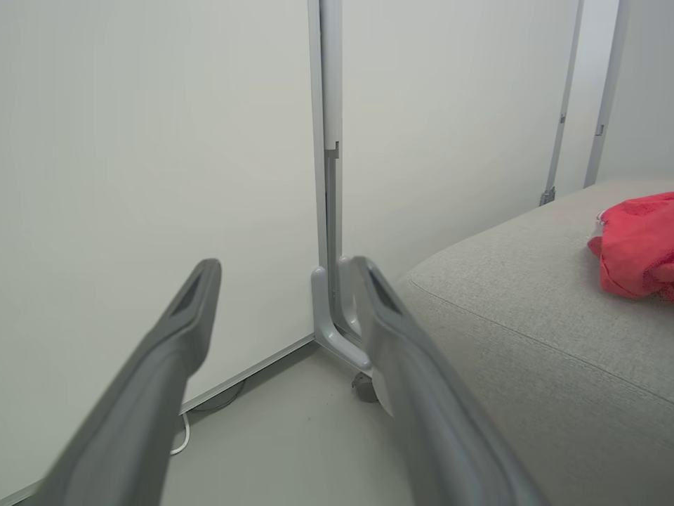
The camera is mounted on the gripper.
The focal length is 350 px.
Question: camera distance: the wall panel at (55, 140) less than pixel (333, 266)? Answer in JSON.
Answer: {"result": true}

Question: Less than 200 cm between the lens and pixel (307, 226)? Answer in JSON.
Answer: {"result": true}

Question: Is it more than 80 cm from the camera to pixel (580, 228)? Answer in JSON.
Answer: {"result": false}

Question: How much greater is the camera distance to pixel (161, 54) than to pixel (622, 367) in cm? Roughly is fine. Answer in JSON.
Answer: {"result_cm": 10}

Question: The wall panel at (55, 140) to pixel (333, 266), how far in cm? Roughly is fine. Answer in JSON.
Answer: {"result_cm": 57}

